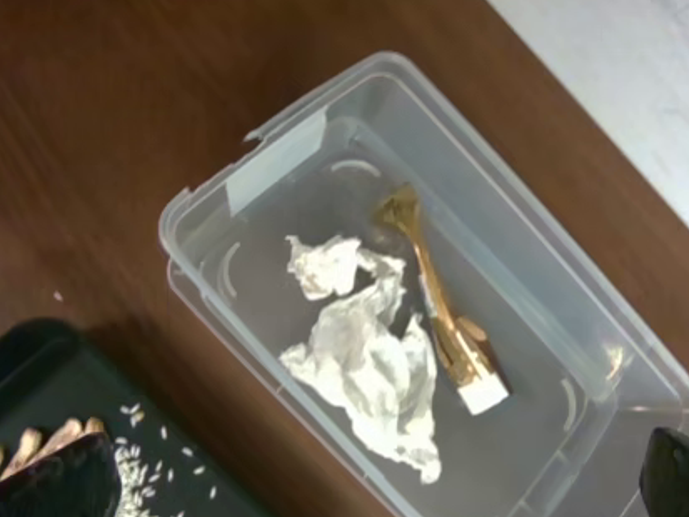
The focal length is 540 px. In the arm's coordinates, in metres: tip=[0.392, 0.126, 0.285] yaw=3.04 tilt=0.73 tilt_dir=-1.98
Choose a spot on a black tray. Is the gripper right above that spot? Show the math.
Black tray: pixel (40, 379)
Where the gripper would land: (270, 413)
Gap right in the picture ≈ -0.142 m
Gap up in the picture ≈ 0.020 m
Picture right, in the arm's axes = (cos(yaw), sin(yaw)) = (cos(3.04), sin(3.04)) = (-0.995, 0.101)
Picture up, in the arm's axes = (-sin(yaw), cos(yaw)) = (-0.101, -0.995)
Move = gap right * picture right + gap up * picture up = -0.142 * (-0.995, 0.101) + 0.020 * (-0.101, -0.995) = (0.139, -0.034) m
Goal = tip + move = (0.392, 0.126) + (0.139, -0.034) = (0.531, 0.092) m
Distance to move = sqrt(0.139^2 + (-0.034)^2) = 0.143 m
Lined up (within 0.02 m)? 0.143 >= 0.02, so no
